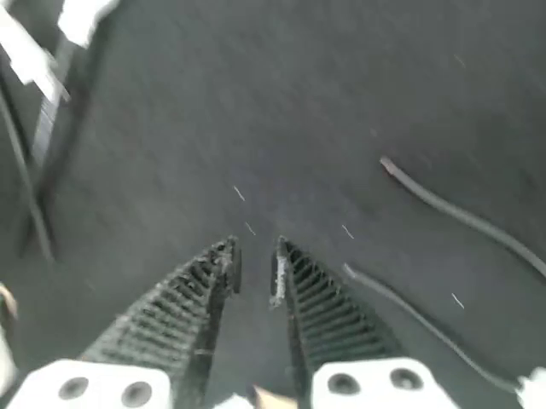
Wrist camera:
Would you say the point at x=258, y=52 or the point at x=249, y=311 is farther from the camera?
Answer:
The point at x=249, y=311.
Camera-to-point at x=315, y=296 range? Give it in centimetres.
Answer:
10.2 cm.
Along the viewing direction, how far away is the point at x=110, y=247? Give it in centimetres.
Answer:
23.0 cm.
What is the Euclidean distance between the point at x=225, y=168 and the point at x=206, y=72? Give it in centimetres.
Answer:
5.1 cm.
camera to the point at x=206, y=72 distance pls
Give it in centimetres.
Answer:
20.4 cm.
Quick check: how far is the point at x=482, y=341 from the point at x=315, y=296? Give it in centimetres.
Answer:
19.1 cm.
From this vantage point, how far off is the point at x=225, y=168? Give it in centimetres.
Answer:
21.6 cm.
